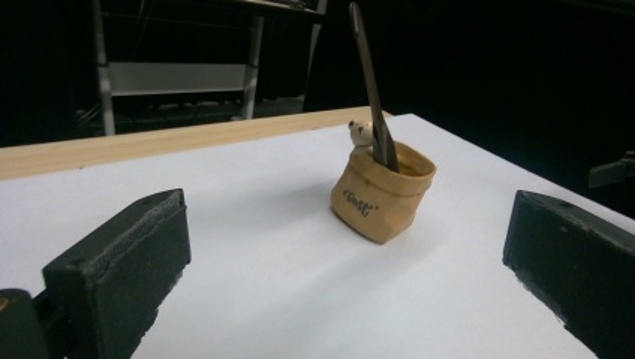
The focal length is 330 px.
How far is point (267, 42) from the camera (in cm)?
218.2
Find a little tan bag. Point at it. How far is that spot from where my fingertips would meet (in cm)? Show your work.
Where the fingertips would meet: at (345, 201), depth ≈ 11.4 cm
Little tan bag: at (376, 193), depth ≈ 28.7 cm
Ahead = object depth - fingertip depth = 28.7 - 11.4 = 17.3 cm
Right of the fingertips ≈ 4.2 cm
Down from the fingertips ≈ 0.5 cm
Total distance = √(ahead² + right² + down²) = √(17.3² + 4.2² + 0.5²) = 17.8 cm
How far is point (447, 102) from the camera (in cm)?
147.0
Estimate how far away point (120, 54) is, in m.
1.534
